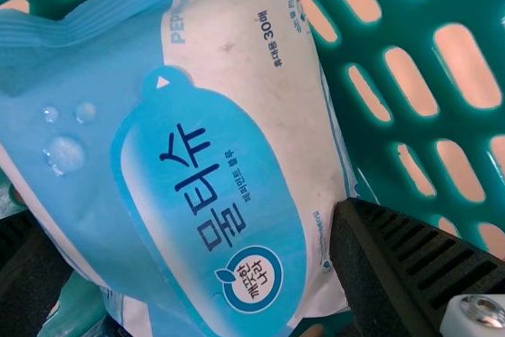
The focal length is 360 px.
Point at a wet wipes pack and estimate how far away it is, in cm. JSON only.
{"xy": [159, 122], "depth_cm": 8.8}
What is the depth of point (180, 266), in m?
0.098
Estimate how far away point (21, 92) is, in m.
0.081
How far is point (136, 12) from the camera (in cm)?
9.2
